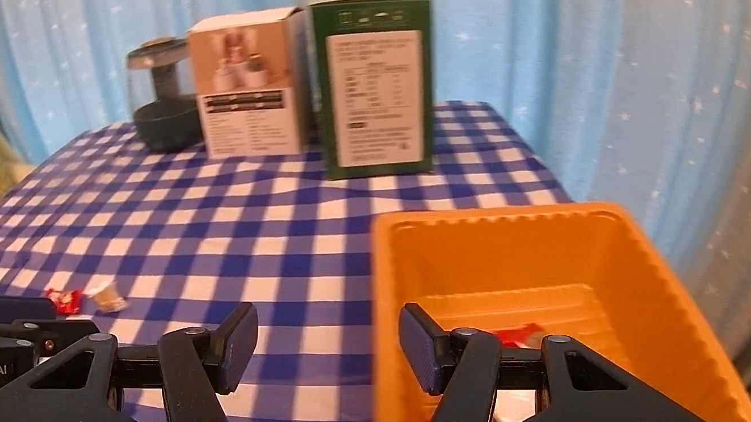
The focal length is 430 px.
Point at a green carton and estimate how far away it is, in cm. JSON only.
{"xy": [374, 59], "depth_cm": 41.8}
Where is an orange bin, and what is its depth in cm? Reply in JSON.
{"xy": [579, 272], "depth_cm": 30.9}
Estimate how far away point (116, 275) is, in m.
0.378
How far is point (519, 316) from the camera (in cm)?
29.8
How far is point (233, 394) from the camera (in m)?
0.267
